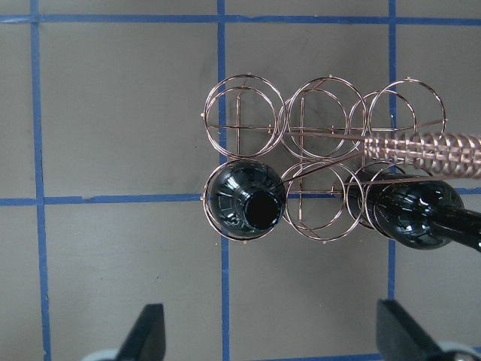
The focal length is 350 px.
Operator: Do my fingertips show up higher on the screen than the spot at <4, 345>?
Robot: yes
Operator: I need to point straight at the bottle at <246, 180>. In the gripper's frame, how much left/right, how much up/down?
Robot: left by 9 mm and up by 46 mm
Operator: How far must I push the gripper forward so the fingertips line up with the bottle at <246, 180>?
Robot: ~145 mm
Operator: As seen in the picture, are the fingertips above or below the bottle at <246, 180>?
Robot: below
